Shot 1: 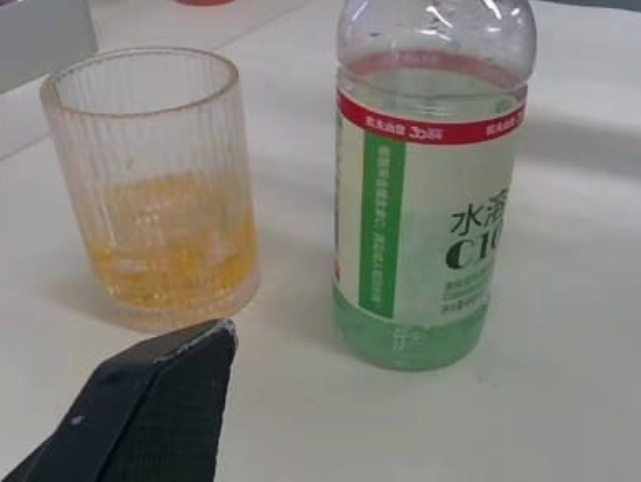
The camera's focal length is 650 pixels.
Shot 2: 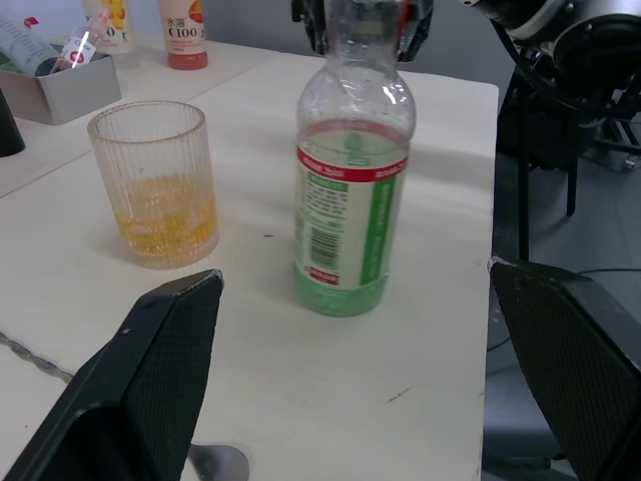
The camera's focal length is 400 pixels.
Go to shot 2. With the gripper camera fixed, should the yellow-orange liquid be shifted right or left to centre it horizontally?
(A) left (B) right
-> B
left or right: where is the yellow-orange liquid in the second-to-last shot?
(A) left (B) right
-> A
